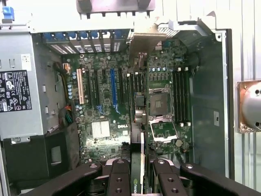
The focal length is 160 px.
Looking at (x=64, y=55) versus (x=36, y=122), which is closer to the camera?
(x=36, y=122)

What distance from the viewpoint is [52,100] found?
31.8 centimetres

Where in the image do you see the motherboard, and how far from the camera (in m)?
[102,118], 0.416 m

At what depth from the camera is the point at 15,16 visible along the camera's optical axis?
25.9cm

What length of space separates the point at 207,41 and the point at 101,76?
254 millimetres

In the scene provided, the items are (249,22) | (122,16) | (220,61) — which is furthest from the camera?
(249,22)

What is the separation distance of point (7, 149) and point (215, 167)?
39.7 centimetres

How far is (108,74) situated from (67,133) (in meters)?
0.177

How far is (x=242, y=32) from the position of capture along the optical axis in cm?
46.4

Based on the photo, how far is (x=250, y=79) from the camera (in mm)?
478

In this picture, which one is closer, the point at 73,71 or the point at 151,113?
the point at 73,71

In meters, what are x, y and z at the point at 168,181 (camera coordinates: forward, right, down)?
(0.083, 0.020, 0.042)

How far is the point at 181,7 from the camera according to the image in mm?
442

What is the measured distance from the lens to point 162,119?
428 millimetres

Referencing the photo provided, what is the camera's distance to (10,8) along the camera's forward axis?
24.8cm

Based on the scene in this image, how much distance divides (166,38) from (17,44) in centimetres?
31.2

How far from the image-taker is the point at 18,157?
10.28 inches

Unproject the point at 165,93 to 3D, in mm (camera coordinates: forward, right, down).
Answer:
(432, 96, -17)
